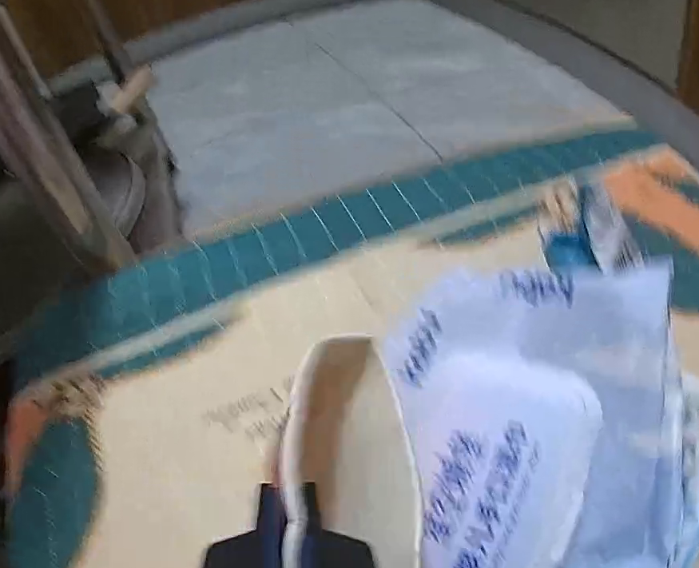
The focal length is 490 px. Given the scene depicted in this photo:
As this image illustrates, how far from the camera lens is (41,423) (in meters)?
0.23

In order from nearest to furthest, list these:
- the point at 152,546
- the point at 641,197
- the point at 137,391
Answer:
1. the point at 152,546
2. the point at 137,391
3. the point at 641,197

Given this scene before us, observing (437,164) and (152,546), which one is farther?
(437,164)

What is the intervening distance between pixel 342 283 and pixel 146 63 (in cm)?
143.6

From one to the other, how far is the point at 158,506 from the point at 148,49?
150.8 centimetres

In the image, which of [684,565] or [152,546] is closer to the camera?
[684,565]

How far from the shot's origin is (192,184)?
794 millimetres

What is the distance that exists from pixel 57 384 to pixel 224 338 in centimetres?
10.4

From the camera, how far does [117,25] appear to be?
123.4cm

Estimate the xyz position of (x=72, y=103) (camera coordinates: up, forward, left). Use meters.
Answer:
(0.259, 0.550, 0.351)

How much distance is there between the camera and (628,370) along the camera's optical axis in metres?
0.14

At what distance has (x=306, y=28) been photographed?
1.30 meters

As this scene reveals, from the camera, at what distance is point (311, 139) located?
832mm

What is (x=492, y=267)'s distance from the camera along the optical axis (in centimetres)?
26.5

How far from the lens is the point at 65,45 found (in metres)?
1.21

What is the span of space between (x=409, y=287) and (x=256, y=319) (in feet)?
0.27

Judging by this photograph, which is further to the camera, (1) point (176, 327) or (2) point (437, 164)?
(2) point (437, 164)

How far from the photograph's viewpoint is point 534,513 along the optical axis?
0.428 feet

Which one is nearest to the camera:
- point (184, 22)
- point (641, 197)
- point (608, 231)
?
point (608, 231)

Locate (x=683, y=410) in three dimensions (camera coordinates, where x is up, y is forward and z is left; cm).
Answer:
(-3.5, 13.6, -11.6)

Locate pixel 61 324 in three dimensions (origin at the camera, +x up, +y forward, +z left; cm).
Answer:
(-1.9, 26.6, 17.6)

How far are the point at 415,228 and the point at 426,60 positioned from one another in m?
0.90

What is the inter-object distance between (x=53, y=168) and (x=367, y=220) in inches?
7.34
